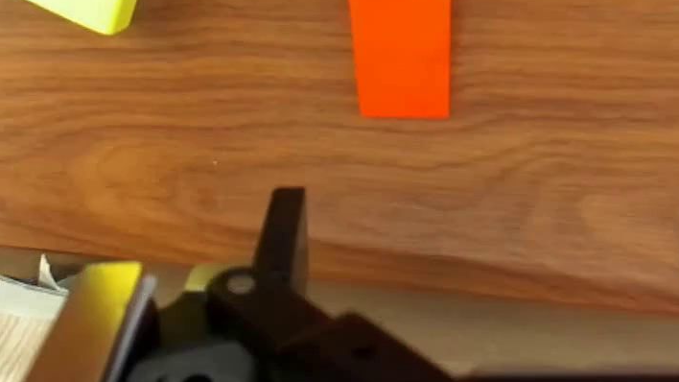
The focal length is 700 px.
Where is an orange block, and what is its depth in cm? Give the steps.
Pixel: (401, 28)
Edges: (350, 27), (452, 27)
Apparent size = 452 - 350 = 102 px
Physical size ≈ 3.1 cm
Distance = focal length * physical size / apparent size = 700 * 3.1 / 102 = 21.3 cm
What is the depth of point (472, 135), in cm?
24.0
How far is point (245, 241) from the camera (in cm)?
26.7
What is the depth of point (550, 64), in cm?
22.8
